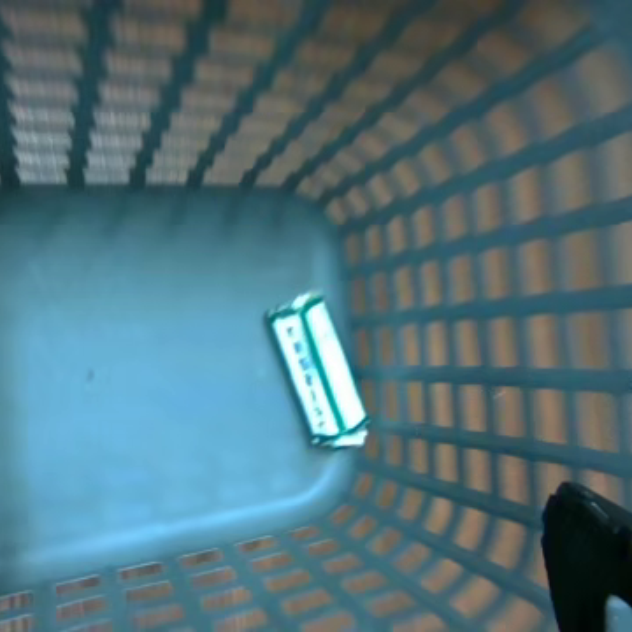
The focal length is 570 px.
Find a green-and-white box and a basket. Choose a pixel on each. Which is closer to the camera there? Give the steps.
Green-and-white box: at (301, 325), depth ≈ 36.6 cm
Basket: at (28, 186), depth ≈ 32.2 cm
Comparison: 32.2 < 36.6
Answer: basket
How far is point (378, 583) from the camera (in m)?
0.298
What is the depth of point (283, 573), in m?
0.316
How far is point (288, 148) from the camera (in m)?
0.317
